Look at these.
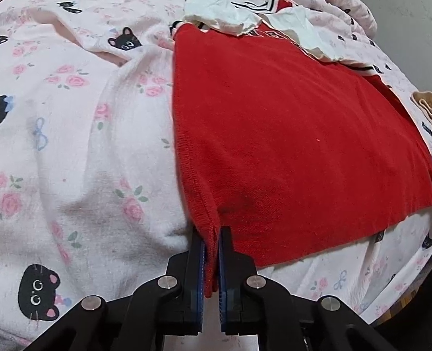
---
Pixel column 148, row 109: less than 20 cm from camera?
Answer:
Yes
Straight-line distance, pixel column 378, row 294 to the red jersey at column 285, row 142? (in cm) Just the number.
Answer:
19.1
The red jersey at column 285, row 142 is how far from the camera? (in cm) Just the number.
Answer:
13.7
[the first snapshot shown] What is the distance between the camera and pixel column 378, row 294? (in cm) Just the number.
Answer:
18.2
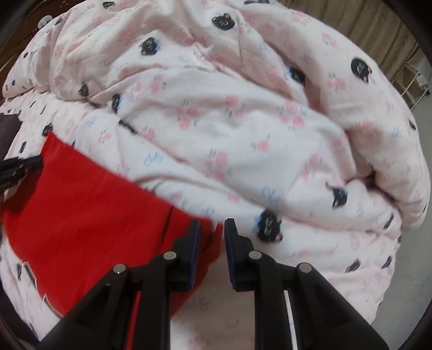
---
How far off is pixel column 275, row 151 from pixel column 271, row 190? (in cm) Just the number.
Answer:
3.5
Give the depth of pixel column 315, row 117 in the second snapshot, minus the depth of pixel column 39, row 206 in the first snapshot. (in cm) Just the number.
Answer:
4.4
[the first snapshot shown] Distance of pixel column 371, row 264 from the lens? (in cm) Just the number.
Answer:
17.9
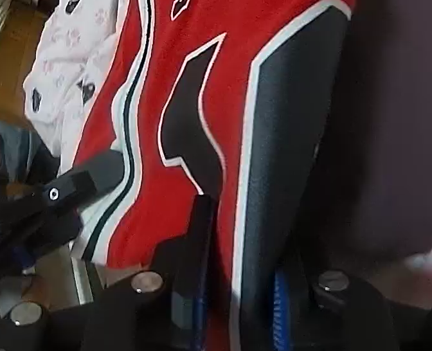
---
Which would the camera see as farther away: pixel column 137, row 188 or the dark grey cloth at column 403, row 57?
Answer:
pixel column 137, row 188
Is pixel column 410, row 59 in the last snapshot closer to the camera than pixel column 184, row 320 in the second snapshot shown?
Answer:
Yes
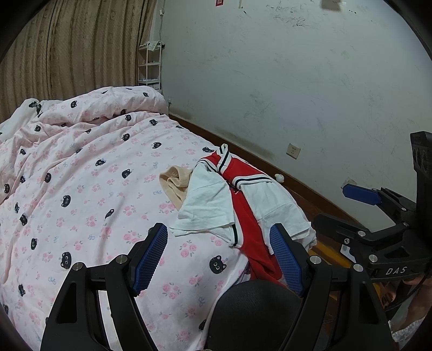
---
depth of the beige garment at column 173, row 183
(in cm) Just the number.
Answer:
32.7
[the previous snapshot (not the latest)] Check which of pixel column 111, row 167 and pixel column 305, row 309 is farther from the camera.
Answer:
pixel column 111, row 167
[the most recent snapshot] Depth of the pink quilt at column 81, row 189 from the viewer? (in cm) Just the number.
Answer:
29.8
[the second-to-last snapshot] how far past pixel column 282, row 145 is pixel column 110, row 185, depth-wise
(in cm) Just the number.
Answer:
9.0
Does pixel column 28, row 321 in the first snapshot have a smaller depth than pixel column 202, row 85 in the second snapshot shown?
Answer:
Yes
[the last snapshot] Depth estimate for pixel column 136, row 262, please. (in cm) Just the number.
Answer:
6.9
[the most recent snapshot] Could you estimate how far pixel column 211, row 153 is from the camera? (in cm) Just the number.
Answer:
44.2
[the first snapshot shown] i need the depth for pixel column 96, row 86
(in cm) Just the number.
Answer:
12.6
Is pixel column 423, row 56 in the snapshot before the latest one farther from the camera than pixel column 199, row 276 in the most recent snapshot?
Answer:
No
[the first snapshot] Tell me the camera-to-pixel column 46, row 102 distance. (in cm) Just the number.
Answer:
10.9
